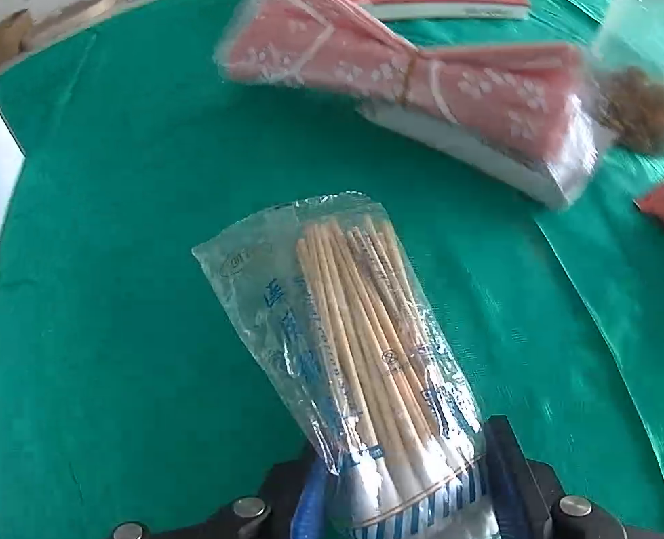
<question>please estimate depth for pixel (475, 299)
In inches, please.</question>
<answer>Roughly 6 in.</answer>
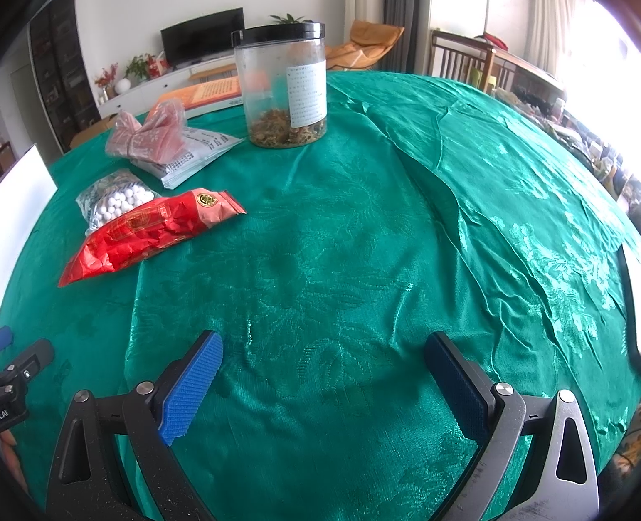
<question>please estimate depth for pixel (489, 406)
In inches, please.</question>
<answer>Roughly 2 in.</answer>
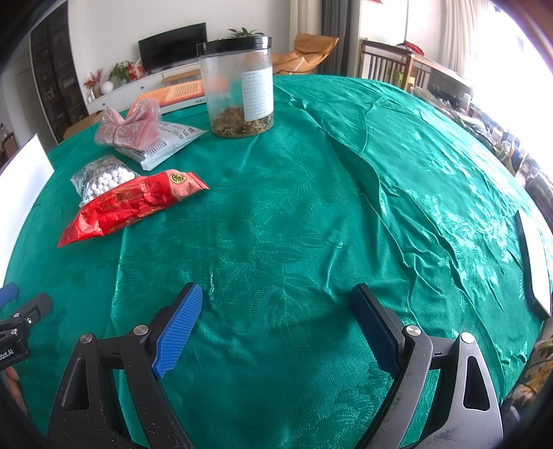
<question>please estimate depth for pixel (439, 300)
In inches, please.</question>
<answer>Roughly 4 in.</answer>
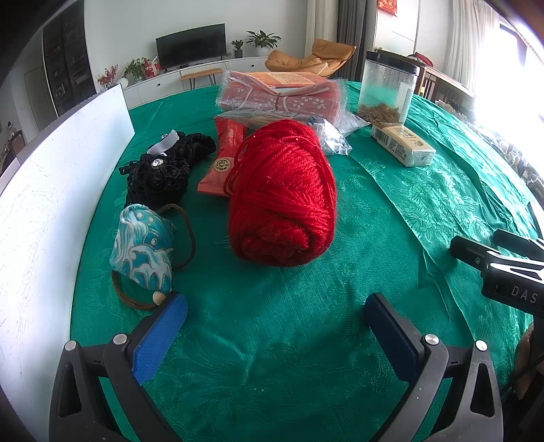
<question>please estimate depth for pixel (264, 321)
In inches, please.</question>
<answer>Roughly 4 in.</answer>
